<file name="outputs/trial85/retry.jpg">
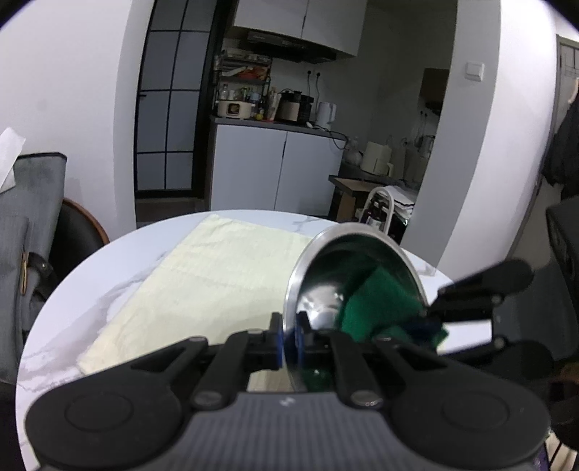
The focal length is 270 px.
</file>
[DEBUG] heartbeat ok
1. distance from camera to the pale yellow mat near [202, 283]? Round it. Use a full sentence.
Measured from the camera, the pale yellow mat near [202, 283] is 26 centimeters away.
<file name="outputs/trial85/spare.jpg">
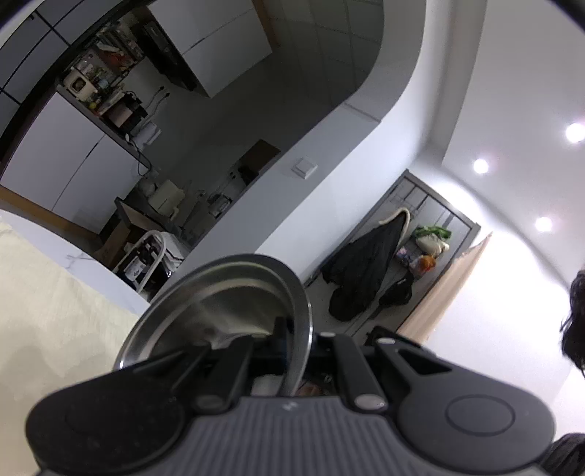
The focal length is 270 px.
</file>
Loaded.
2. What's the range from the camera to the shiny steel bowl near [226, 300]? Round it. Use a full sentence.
The shiny steel bowl near [226, 300] is at a depth of 18 centimeters.
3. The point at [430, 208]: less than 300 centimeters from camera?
yes
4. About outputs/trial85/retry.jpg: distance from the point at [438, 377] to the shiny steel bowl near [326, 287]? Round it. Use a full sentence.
A string stretched from the point at [438, 377] to the shiny steel bowl near [326, 287] would measure 12 centimeters.
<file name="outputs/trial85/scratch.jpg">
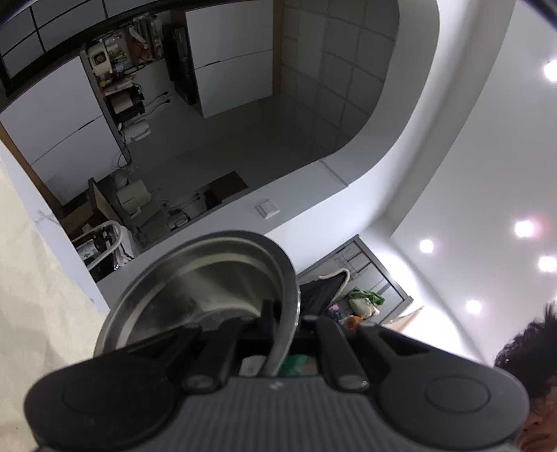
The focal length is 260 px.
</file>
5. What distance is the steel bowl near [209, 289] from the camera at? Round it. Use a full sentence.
The depth of the steel bowl near [209, 289] is 18 centimeters.
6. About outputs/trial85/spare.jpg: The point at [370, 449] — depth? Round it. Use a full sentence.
Looking through the camera, the point at [370, 449] is about 4 centimeters away.
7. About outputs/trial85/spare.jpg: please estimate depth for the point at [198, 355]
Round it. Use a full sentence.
The point at [198, 355] sits 8 centimeters from the camera.
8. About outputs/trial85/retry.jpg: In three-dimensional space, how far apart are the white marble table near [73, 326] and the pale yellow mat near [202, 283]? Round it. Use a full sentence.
The white marble table near [73, 326] and the pale yellow mat near [202, 283] sit about 14 centimeters from each other.
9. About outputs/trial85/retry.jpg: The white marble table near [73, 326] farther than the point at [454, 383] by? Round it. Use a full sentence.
Along the optical axis, the white marble table near [73, 326] is offset behind the point at [454, 383] by 12 centimeters.
